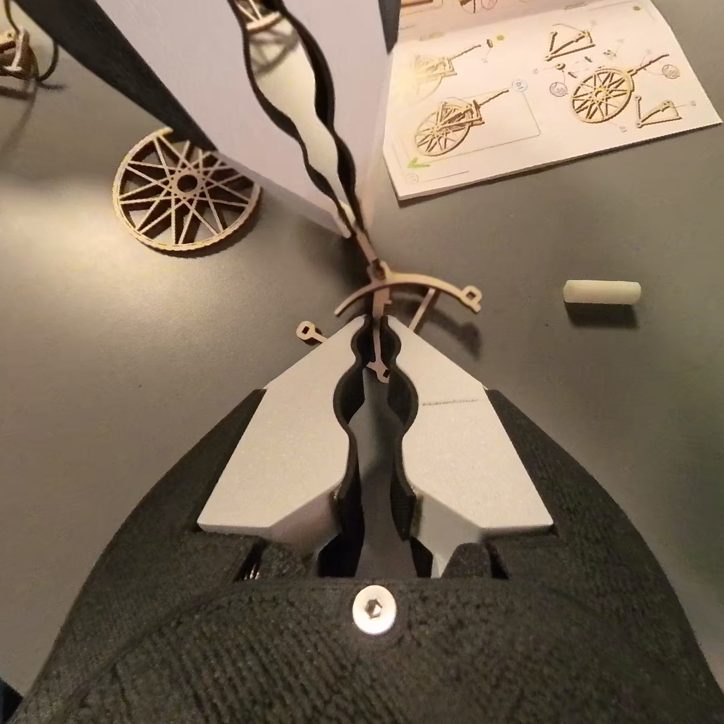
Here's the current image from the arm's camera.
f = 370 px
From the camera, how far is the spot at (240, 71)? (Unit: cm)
~9.7 cm
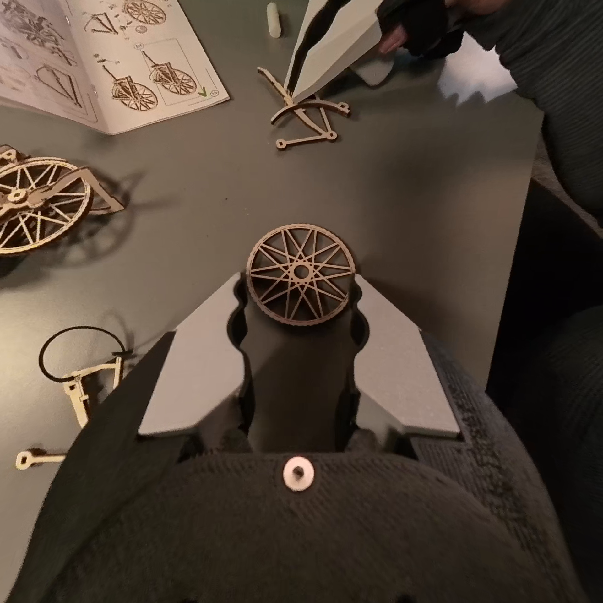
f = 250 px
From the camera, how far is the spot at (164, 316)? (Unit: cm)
~14.5 cm
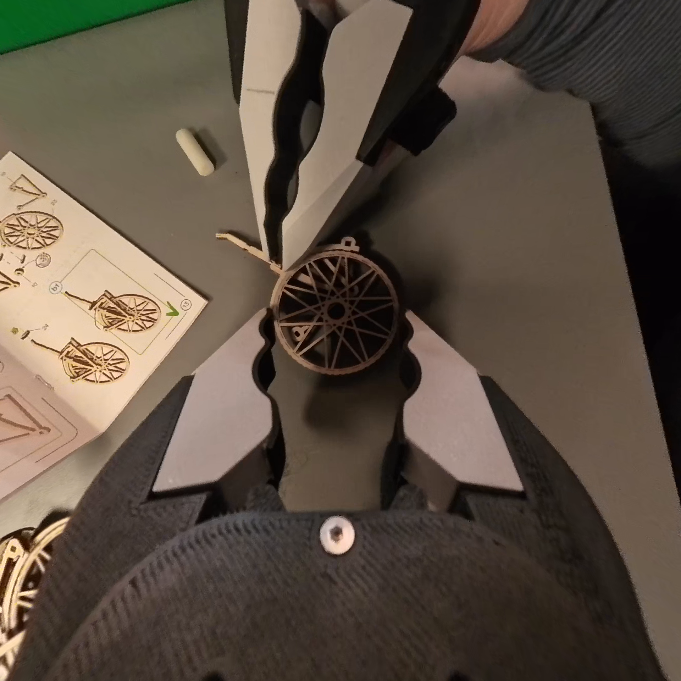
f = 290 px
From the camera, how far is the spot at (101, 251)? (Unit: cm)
~16.6 cm
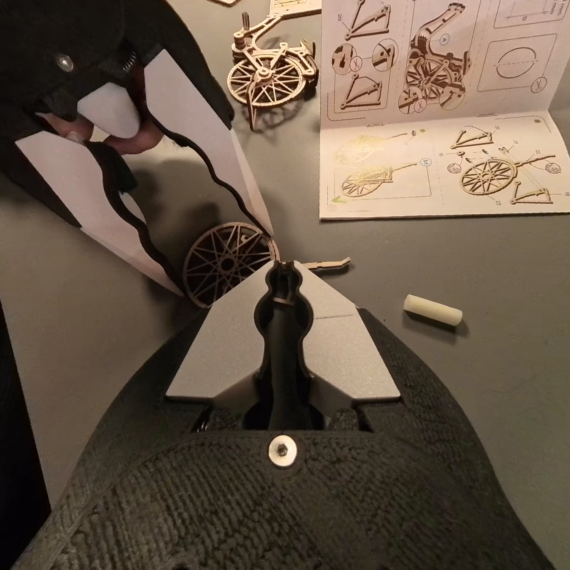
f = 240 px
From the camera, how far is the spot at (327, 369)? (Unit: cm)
~7.2 cm
